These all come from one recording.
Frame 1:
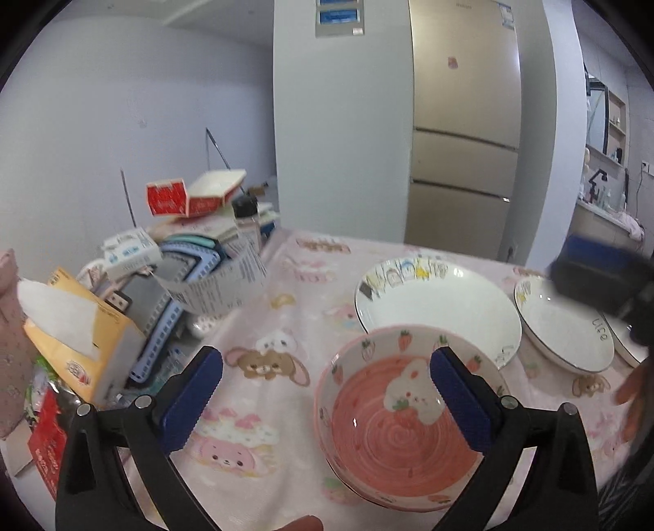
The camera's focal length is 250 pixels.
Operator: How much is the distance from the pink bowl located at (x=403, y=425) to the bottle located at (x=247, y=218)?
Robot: 0.331 m.
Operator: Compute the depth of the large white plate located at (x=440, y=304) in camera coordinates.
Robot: 0.303 m.
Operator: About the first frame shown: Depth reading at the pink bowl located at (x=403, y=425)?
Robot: 0.144 m.
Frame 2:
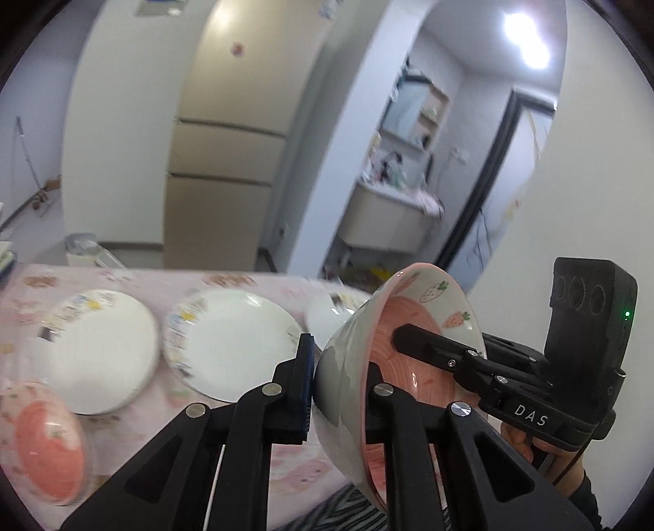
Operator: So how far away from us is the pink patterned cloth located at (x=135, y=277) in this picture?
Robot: 0.361 m.
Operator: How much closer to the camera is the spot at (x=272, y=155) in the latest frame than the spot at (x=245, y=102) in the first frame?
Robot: 1.654 m.
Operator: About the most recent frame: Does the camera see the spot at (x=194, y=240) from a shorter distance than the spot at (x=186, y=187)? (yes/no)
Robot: No.
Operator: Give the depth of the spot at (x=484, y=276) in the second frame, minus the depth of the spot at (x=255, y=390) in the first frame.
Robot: 0.328 m.
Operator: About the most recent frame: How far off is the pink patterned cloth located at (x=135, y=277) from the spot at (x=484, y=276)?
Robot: 0.757 m.
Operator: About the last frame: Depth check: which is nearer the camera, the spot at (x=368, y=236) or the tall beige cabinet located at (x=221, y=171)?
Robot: The tall beige cabinet located at (x=221, y=171).
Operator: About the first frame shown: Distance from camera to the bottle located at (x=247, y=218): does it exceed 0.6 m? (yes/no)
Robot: No.
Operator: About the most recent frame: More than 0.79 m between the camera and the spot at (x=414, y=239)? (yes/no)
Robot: Yes.
